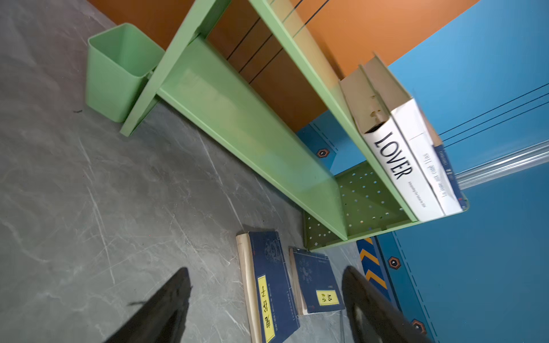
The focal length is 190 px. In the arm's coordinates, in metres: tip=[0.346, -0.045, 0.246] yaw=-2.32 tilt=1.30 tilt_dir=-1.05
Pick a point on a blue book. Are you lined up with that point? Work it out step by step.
Blue book: at (271, 309)
Going straight down, the gripper lands at: (114, 317)
Gap right in the picture: about 0.240 m
Gap up in the picture: about 0.022 m
Picture right, in the arm's axes = (cos(yaw), sin(yaw)) = (cos(-2.32), sin(-2.32)) = (-0.681, -0.732)
Picture up, in the arm's axes = (-sin(yaw), cos(yaw)) = (0.732, -0.681)
Move = gap right * picture right + gap up * picture up = 0.240 * (-0.681, -0.732) + 0.022 * (0.732, -0.681) = (-0.147, -0.191) m
New position = tip + move = (0.346, -0.045) + (-0.147, -0.191) = (0.199, -0.236) m
Distance to move = sqrt((-0.147)^2 + (-0.191)^2) = 0.241 m
Lined up (within 0.02 m)? 0.241 >= 0.02, so no
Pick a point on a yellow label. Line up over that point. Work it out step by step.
Yellow label: at (262, 280)
Going straight down, the gripper lands at: (114, 317)
Gap right in the picture: about 0.210 m
Gap up in the picture: about 0.062 m
Picture right, in the arm's axes = (cos(yaw), sin(yaw)) = (cos(-2.32), sin(-2.32)) = (-0.681, -0.732)
Picture up, in the arm's axes = (-sin(yaw), cos(yaw)) = (0.732, -0.681)
Move = gap right * picture right + gap up * picture up = 0.210 * (-0.681, -0.732) + 0.062 * (0.732, -0.681) = (-0.098, -0.196) m
New position = tip + move = (0.346, -0.045) + (-0.098, -0.196) = (0.248, -0.241) m
Distance to move = sqrt((-0.098)^2 + (-0.196)^2) = 0.219 m
Lined up already (within 0.02 m)? 0.219 >= 0.02, so no
